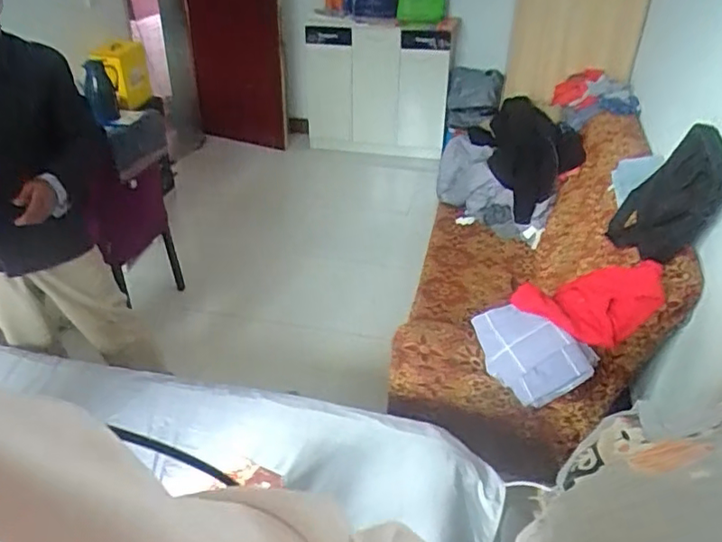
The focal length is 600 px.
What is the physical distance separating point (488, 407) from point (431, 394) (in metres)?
0.146

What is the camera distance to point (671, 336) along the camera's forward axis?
1492mm

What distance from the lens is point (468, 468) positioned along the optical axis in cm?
124.7

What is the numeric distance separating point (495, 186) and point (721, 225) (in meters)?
0.980

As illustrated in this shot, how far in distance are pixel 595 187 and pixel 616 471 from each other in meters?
1.401

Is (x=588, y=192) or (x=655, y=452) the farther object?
(x=588, y=192)

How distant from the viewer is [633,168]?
1.806 m

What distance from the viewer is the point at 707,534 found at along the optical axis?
0.639m

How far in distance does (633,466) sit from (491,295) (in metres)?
1.222

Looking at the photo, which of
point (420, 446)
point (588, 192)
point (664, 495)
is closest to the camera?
point (664, 495)

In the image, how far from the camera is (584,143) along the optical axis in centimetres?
216.6

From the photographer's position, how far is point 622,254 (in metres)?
1.621

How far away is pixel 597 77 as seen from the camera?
2429 mm

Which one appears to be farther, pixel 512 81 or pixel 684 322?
pixel 512 81

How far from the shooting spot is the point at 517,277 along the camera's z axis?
6.657ft

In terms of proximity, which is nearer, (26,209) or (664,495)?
(664,495)

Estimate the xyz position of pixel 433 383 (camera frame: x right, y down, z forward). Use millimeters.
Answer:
(184, 285, 1521)

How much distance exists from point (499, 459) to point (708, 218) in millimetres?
796

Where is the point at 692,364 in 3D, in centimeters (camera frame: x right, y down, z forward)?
(79.9, 22.5, 145.9)

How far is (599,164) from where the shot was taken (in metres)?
2.094

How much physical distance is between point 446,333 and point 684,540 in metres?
0.901

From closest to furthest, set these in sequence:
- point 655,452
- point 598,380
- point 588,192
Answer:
1. point 655,452
2. point 598,380
3. point 588,192

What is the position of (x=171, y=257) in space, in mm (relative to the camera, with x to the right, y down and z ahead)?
(-732, -50, 2296)
